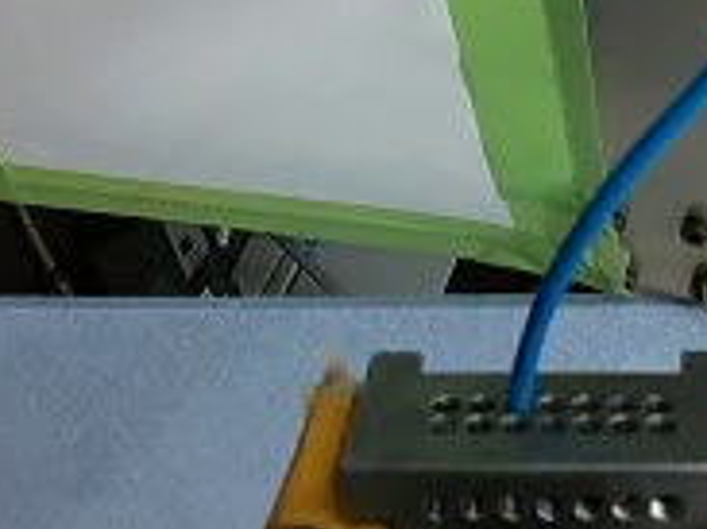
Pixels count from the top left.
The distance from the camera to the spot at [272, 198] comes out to 19.1 inches.
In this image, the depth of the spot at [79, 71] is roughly 18.6 inches.
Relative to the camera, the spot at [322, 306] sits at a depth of 18.3 inches.
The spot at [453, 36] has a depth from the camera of 14.6 inches.
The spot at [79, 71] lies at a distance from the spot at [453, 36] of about 6.7 inches.
